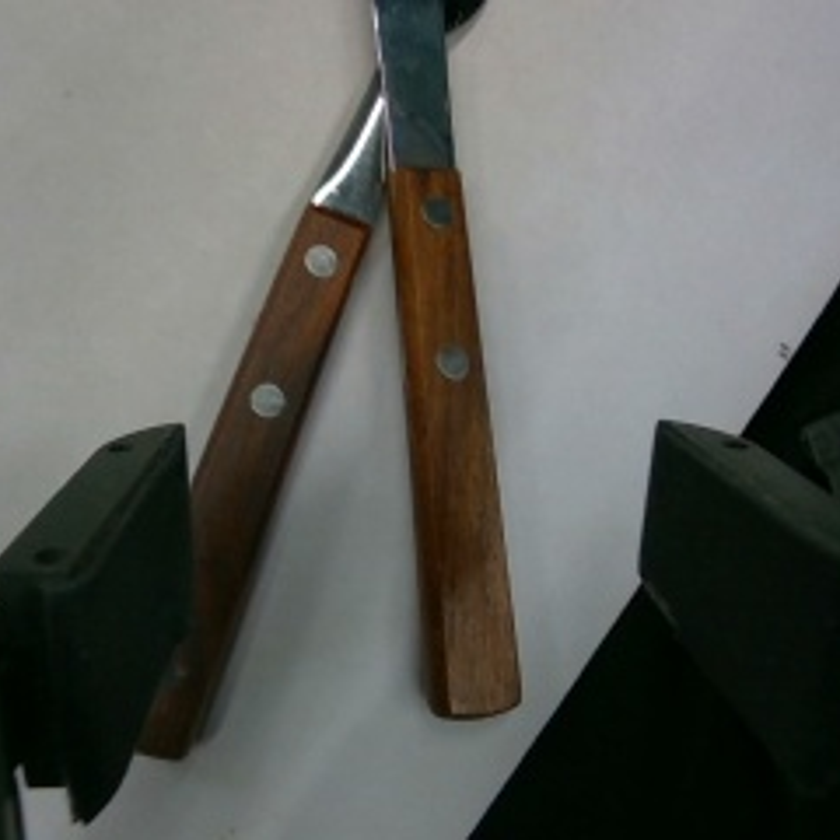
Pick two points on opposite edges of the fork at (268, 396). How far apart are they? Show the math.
Real size: about 12.9 cm
Opposite edges: (148, 755), (376, 78)
Size in the image = sqrt((376 - 148)^2 + (755 - 78)^2) = 714 px
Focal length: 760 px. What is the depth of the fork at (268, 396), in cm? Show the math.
Distance from the camera = focal length * real size / size in the image = 760 * 12.9 / 714 = 13.7 cm
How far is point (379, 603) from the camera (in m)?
0.139
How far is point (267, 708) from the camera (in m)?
0.135
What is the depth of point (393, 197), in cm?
14.0
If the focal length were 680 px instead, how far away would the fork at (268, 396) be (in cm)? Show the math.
Distance from the camera = focal length * real size / size in the image = 680 * 12.9 / 714 = 12.3 cm
